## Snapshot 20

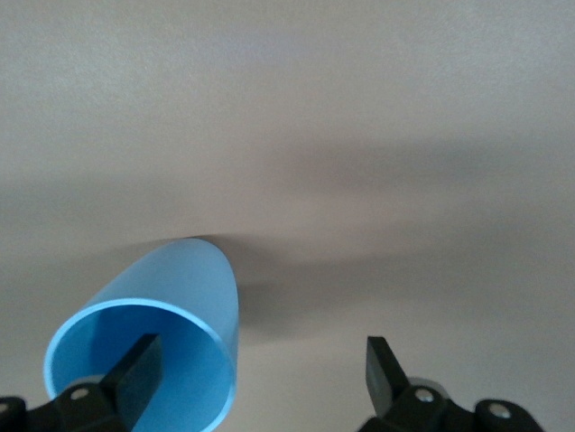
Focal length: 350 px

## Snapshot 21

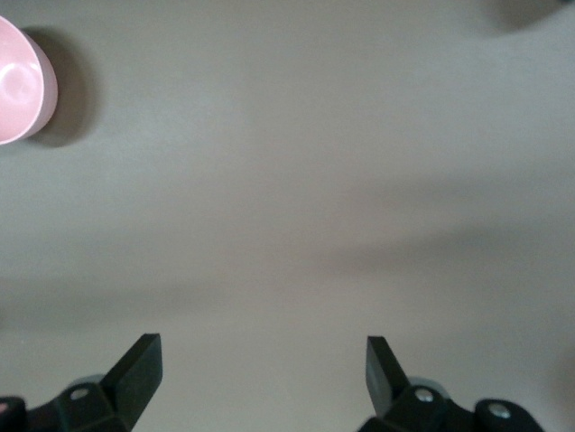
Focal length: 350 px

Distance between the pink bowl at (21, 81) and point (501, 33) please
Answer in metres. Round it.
0.55
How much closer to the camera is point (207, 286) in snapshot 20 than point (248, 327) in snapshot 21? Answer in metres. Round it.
0.30
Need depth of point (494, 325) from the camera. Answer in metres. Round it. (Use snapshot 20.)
0.27
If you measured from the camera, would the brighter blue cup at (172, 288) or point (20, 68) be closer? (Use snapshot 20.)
brighter blue cup at (172, 288)
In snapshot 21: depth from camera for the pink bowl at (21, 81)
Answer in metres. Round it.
0.41
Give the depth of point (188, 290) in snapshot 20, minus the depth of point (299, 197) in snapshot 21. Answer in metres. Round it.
-0.27
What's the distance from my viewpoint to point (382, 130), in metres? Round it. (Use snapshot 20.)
0.22
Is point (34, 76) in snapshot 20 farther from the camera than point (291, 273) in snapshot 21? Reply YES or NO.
NO
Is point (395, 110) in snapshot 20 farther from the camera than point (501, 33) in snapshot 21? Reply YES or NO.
NO
